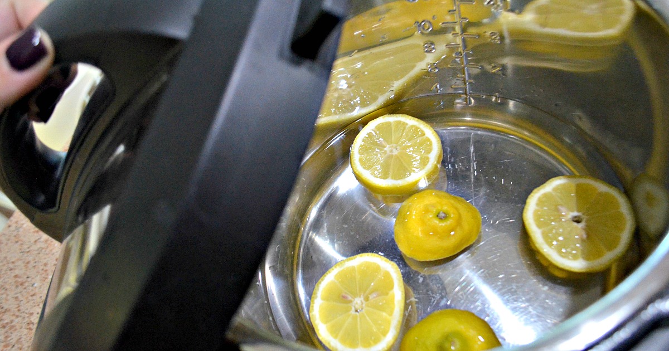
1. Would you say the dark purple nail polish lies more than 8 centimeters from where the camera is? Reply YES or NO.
YES
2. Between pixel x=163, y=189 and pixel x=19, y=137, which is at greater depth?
Pixel x=19, y=137
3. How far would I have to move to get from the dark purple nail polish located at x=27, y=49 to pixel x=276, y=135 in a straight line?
About 8.5 centimeters
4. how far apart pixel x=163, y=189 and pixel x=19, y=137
About 7.9 centimeters
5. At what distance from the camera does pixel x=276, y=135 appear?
About 16.7 centimeters
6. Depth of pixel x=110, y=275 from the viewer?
About 16.3 centimeters
